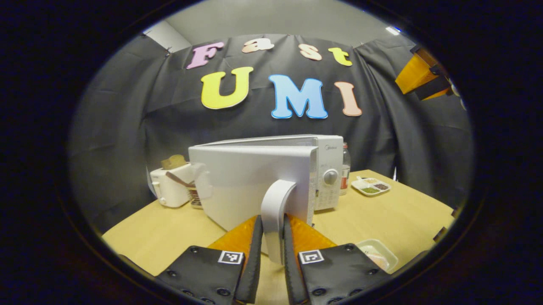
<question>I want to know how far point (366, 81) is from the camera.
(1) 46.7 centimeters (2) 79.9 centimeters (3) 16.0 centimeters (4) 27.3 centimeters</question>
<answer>2</answer>
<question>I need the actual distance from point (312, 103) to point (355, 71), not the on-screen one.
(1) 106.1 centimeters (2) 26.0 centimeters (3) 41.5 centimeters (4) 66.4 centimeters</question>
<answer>4</answer>
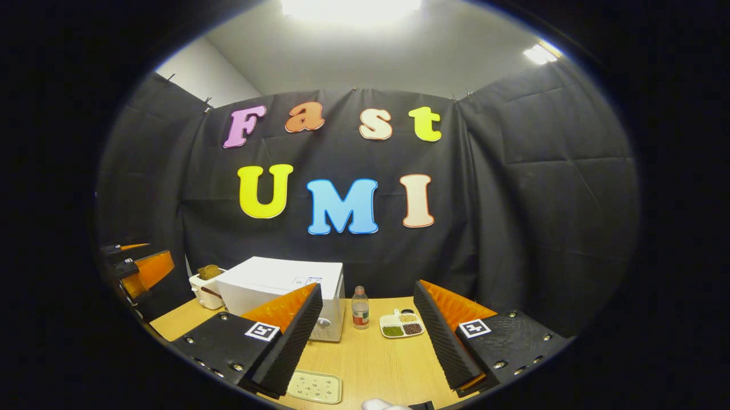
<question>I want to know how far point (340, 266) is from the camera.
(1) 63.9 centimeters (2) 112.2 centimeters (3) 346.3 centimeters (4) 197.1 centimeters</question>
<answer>1</answer>
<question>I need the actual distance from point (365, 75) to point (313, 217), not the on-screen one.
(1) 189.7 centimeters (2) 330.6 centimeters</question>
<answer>1</answer>
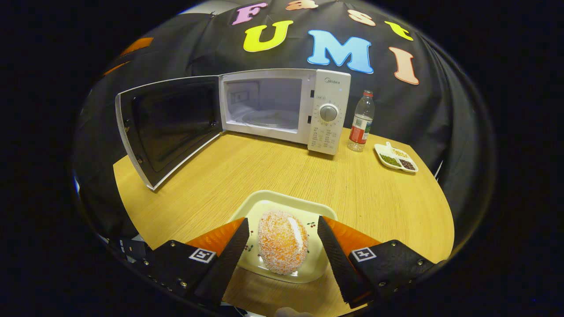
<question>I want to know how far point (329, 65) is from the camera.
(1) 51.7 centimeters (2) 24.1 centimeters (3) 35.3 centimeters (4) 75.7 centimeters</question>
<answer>1</answer>
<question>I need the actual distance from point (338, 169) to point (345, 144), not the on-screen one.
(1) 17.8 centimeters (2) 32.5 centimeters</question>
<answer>1</answer>
